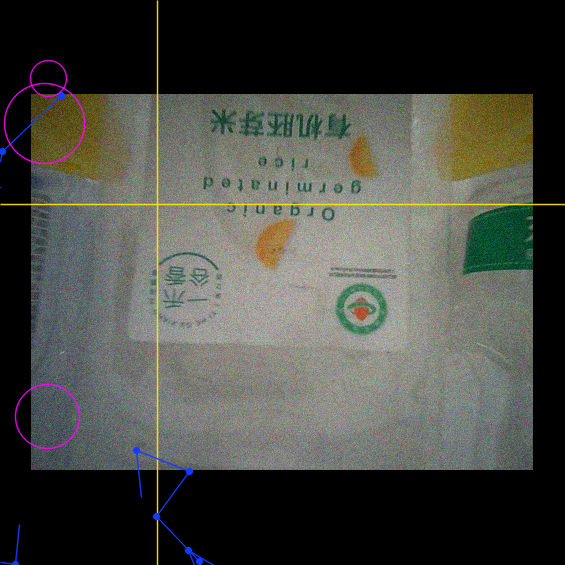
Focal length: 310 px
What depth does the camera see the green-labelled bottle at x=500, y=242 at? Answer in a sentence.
The depth at the green-labelled bottle at x=500, y=242 is 8.8 centimetres.

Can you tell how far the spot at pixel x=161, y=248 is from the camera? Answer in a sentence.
The estimated depth of the spot at pixel x=161, y=248 from the camera is 6.5 centimetres.

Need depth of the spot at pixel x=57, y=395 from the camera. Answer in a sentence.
The camera is separated from the spot at pixel x=57, y=395 by 11.2 centimetres.

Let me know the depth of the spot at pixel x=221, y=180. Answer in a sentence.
The spot at pixel x=221, y=180 lies at roughly 6.7 centimetres from the camera.

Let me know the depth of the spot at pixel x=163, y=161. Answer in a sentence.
The spot at pixel x=163, y=161 sits 6.7 centimetres from the camera.

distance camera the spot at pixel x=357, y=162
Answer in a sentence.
The distance between the lens and the spot at pixel x=357, y=162 is 6.8 centimetres.

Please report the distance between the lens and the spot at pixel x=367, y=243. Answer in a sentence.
From the viewpoint of this photo, the spot at pixel x=367, y=243 is 6.7 centimetres away.

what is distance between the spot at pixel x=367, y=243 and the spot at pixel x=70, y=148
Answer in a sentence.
The 3D distance between the spot at pixel x=367, y=243 and the spot at pixel x=70, y=148 comes to 7.1 centimetres.

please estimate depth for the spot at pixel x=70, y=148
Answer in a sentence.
From where the picture was taken, the spot at pixel x=70, y=148 is about 7.0 centimetres away.

